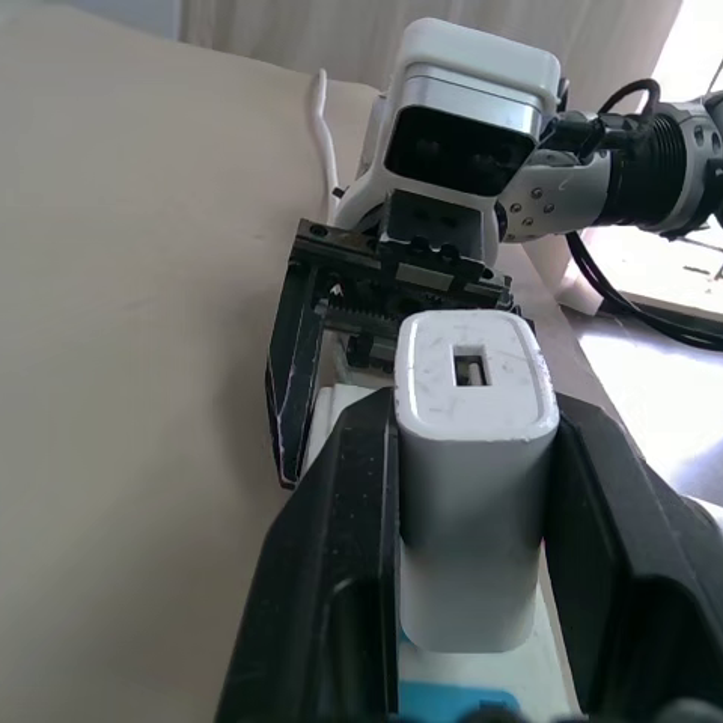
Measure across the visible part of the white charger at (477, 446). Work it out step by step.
Real size ≈ 5.8 cm
Edges: (477, 311), (477, 652)
Size in the image = 652 - 311 = 341 px
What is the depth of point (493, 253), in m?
0.230
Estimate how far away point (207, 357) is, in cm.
21.3
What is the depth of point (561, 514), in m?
0.080
